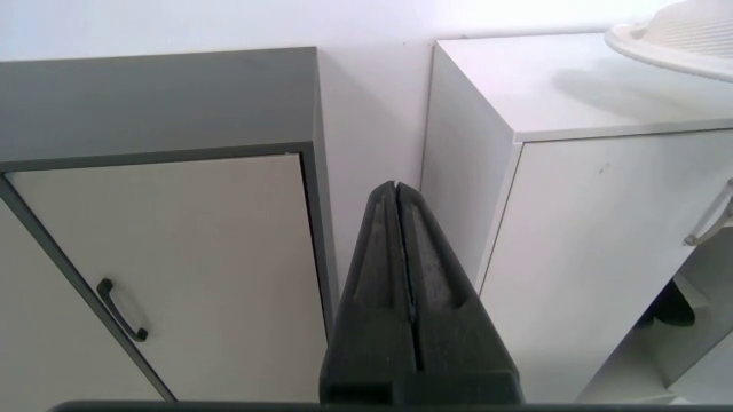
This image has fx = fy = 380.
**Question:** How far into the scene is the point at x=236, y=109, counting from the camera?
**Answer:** 34.7 cm.

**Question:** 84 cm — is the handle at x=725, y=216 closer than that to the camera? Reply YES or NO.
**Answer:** YES.

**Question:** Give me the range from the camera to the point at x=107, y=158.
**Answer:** 29.8 cm.

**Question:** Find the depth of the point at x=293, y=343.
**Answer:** 50.0 cm.

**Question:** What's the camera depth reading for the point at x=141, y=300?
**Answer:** 41.4 cm.

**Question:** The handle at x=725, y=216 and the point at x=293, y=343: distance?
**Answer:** 51.6 cm.

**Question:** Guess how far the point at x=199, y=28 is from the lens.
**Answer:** 47.6 cm.

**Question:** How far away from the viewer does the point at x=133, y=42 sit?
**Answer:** 48.1 cm.

